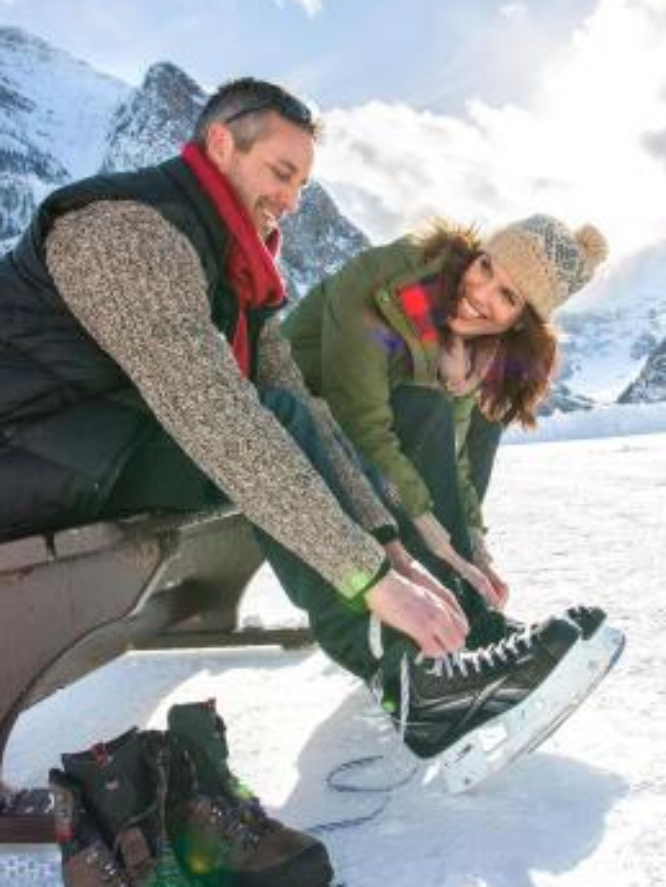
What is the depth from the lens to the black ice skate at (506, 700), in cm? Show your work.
Opposite edges: (390, 706), (622, 654)
Physical size parallel to the image plane ≈ 37.6 cm
Apparent size = √((622 - 390)² + (706 - 654)²) = 238 px
Focal length ≈ 960 px
Distance from the camera = focal length · physical size / apparent size = 960 · 37.6 / 238 = 151.7 cm
